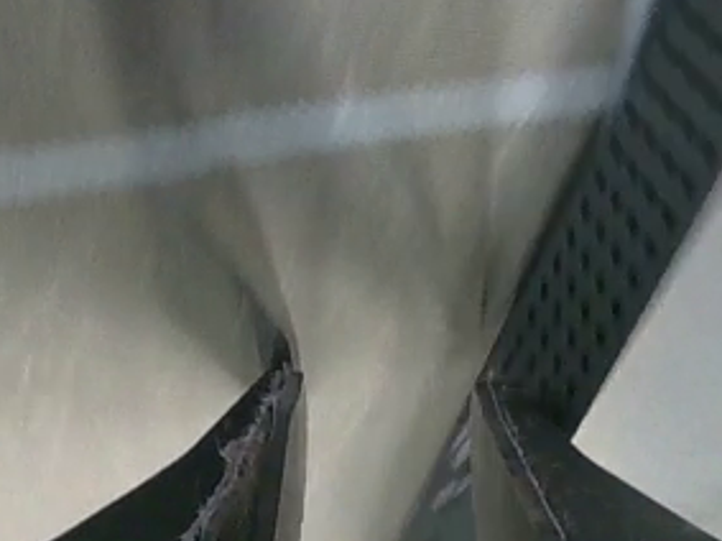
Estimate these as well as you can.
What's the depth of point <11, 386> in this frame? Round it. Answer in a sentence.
Relative to the camera, point <11, 386> sits at a depth of 5 inches.
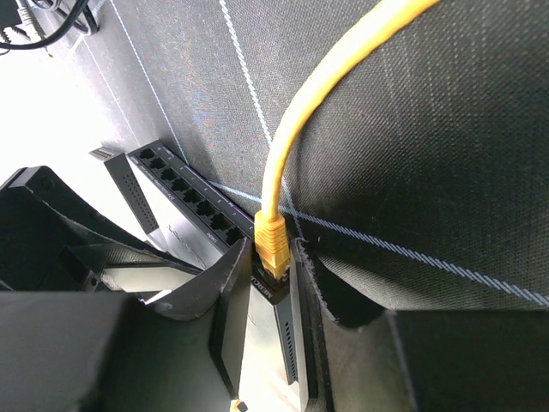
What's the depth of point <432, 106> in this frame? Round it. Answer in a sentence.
Relative to the camera, point <432, 106> sits at a depth of 3 inches.
